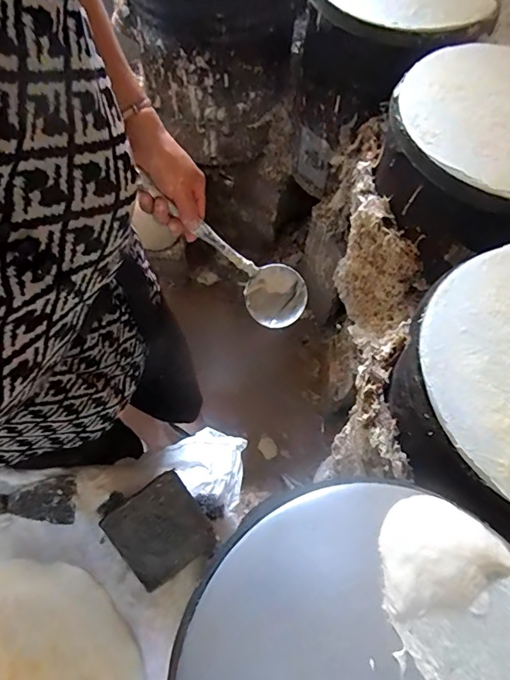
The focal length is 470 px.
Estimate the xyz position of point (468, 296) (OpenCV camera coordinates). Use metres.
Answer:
(0.276, -0.056, 0.607)

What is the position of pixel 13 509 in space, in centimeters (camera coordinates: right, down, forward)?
(-35.9, 25.2, 69.6)

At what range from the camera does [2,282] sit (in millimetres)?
255

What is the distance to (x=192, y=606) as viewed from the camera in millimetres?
449

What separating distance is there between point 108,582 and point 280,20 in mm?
1215

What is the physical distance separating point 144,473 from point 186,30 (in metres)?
0.962

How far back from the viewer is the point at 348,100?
1079 millimetres

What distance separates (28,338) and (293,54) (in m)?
1.279

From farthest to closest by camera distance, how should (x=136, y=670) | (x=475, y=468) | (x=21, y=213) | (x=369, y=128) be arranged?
(x=369, y=128) > (x=136, y=670) > (x=475, y=468) > (x=21, y=213)

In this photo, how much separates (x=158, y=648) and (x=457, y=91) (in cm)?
98.0

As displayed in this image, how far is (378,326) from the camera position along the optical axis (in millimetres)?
1010

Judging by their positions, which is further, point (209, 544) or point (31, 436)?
point (209, 544)

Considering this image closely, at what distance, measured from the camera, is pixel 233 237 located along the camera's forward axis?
1.756 metres

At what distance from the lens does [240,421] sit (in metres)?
1.433

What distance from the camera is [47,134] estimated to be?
0.254m

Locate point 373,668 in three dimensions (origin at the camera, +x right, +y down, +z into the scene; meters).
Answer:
(0.106, 0.294, 0.418)

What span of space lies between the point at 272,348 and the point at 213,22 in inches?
36.48

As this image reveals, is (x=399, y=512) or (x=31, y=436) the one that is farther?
(x=31, y=436)

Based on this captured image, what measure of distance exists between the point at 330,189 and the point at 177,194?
76.4cm

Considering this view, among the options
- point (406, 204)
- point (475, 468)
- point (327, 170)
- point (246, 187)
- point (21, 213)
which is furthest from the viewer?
point (246, 187)

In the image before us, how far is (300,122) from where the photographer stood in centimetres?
123.7

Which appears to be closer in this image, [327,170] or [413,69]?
[413,69]

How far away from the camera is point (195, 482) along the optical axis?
75.6 cm
